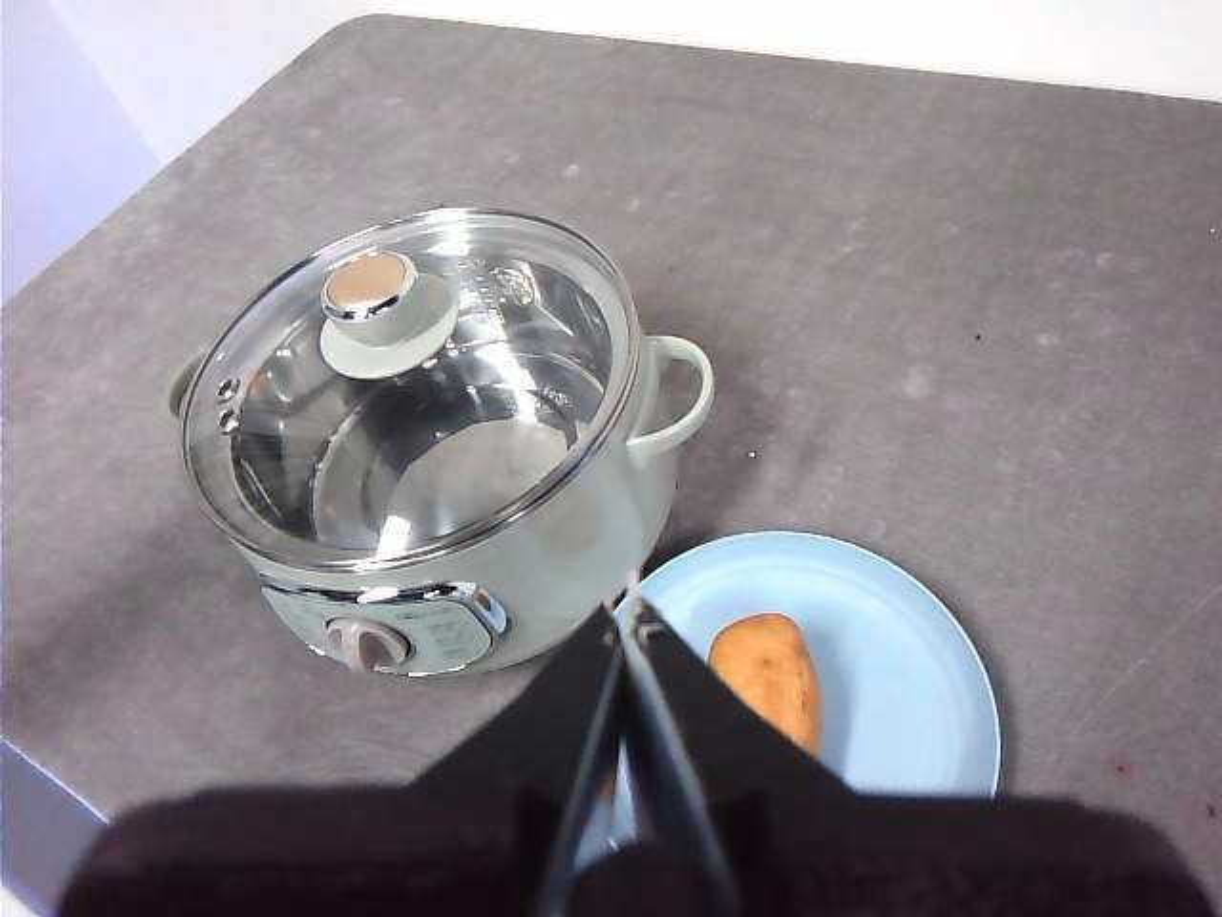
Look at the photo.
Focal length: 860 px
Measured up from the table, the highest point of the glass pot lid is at 7.2 inches.
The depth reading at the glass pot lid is 21.1 inches.
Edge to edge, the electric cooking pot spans 9.6 inches.
